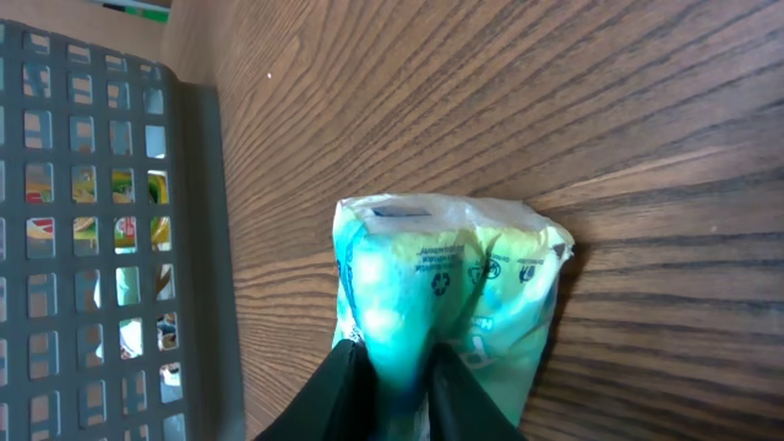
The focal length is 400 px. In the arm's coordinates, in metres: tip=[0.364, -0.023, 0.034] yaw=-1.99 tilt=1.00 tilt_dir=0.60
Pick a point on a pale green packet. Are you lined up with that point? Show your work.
Pale green packet: at (450, 259)
Where the gripper would land, going straight down: (494, 335)
Offset right in the image ~ 0.018 m (as if seen from straight overhead; perspective puts the point's pixel left of the landing spot)
Offset up in the image ~ 0.026 m
Image right, in the arm's axes = (cos(yaw), sin(yaw)) = (cos(-1.99), sin(-1.99)) = (-0.407, -0.913)
Image up, in the arm's axes = (-sin(yaw), cos(yaw)) = (0.913, -0.407)
Move = offset right * image right + offset up * image up = 0.018 * (-0.407, -0.913) + 0.026 * (0.913, -0.407) = (0.016, -0.027) m
Target = tip + move = (0.364, -0.023) + (0.016, -0.027) = (0.380, -0.050) m
Length of the move = sqrt(0.016**2 + (-0.027)**2) = 0.031 m
Lined up (within 0.02 m)? 0.031 >= 0.02, so no
